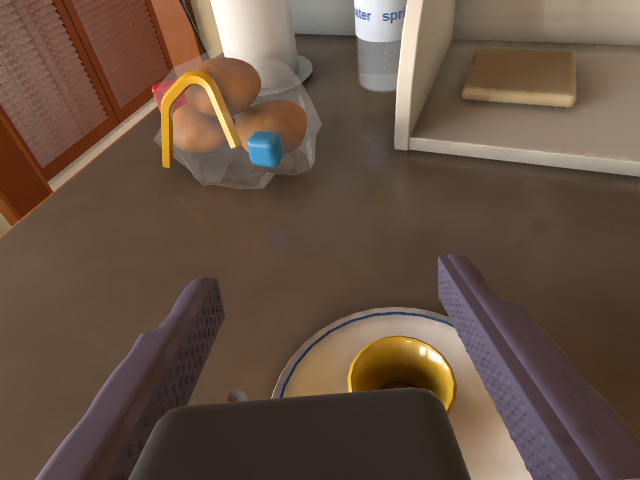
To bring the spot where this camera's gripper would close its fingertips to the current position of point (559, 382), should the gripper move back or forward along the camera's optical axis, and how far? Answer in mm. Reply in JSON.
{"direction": "back", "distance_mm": 75}

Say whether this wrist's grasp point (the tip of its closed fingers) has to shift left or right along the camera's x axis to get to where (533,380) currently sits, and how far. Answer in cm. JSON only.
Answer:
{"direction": "right", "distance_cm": 4.2}

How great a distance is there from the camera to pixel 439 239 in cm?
32.9

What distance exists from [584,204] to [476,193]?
0.255 feet

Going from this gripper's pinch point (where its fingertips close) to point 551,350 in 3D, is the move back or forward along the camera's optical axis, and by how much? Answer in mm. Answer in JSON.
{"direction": "back", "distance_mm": 65}

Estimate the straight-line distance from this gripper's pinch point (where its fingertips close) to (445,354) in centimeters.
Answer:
11.7

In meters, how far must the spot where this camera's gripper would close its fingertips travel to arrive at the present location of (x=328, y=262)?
0.16

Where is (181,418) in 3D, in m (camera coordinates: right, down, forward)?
(-0.015, 0.019, 0.047)

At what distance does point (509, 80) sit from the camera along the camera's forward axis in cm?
43.2

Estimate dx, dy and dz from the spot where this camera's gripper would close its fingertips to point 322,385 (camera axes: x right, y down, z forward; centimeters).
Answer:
(-0.2, 6.2, 7.8)

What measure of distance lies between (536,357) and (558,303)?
205 mm

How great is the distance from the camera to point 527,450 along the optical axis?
9.1cm

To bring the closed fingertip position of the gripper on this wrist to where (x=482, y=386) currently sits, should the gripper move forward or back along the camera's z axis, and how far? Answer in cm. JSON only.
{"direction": "forward", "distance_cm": 6.8}

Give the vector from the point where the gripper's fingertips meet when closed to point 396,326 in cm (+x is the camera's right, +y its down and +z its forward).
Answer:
(4.2, 3.4, 9.7)

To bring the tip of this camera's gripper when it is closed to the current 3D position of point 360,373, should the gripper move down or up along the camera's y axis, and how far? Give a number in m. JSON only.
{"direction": "down", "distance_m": 0.045}

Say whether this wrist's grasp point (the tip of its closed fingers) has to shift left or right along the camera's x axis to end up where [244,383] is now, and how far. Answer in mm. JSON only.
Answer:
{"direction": "left", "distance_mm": 47}

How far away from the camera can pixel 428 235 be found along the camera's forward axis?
333mm

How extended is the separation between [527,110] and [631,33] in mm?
181

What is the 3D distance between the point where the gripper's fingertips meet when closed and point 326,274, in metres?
0.15

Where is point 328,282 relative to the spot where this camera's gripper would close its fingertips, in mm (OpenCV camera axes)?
(3, 12, 143)
